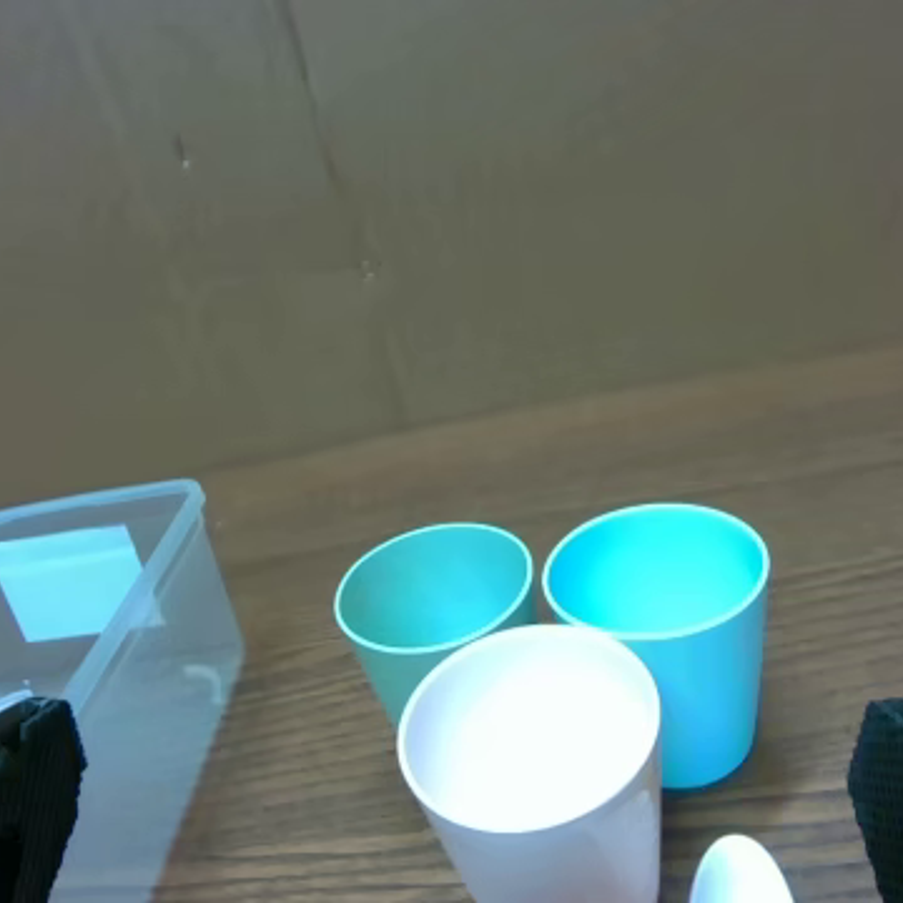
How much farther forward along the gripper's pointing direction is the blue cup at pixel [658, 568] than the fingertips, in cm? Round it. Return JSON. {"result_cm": 20}
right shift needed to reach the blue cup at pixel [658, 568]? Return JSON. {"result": true}
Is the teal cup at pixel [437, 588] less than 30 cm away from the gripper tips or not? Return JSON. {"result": true}
